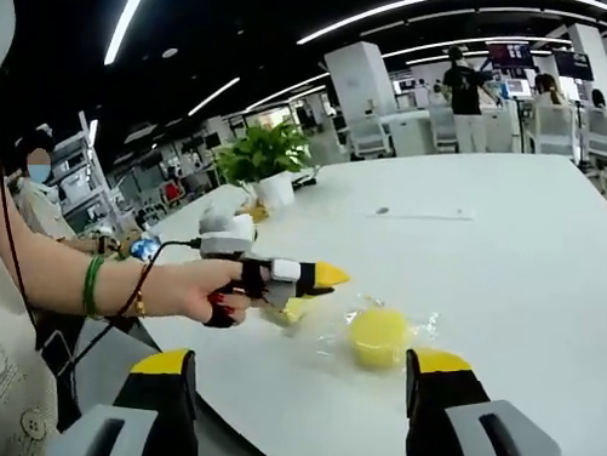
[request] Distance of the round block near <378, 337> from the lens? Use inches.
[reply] I'd say 11.0in.
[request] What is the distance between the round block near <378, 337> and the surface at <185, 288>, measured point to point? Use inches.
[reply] Around 9.1in.
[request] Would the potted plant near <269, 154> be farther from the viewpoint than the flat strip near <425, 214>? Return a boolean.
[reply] True
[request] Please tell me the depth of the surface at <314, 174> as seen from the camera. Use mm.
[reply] Roughly 1225mm from the viewpoint.
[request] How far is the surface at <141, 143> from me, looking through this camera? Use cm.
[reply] Its depth is about 513.2cm.
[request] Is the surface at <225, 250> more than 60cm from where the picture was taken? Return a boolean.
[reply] False
